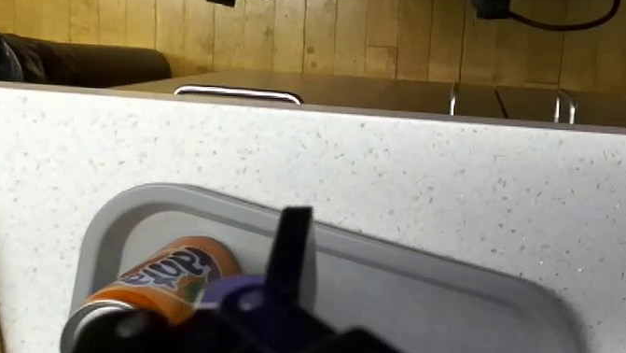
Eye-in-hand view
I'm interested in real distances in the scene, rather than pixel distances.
The distance from the point at (39, 190) to the point at (49, 64) is 514mm.
From the point at (118, 269) to the point at (338, 38) it is 862mm.
The distance from the camera to the point at (39, 190) is 447mm.
The actual distance between the point at (592, 228) and the point at (193, 10) is close to 1041mm.
From the look of it, the point at (118, 269) is 442mm from the camera.
From the look of it, the point at (93, 285) is 436mm from the camera.
In camera coordinates, the point at (49, 64) has a depth of 909mm.
